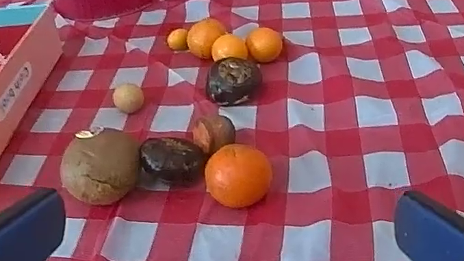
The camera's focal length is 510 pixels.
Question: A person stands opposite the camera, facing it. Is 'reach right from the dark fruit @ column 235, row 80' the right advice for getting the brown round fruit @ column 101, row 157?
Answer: yes

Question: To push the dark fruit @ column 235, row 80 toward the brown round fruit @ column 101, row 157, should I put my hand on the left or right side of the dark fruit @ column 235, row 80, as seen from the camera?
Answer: right

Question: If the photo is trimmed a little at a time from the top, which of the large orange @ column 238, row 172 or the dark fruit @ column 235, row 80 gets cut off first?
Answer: the dark fruit

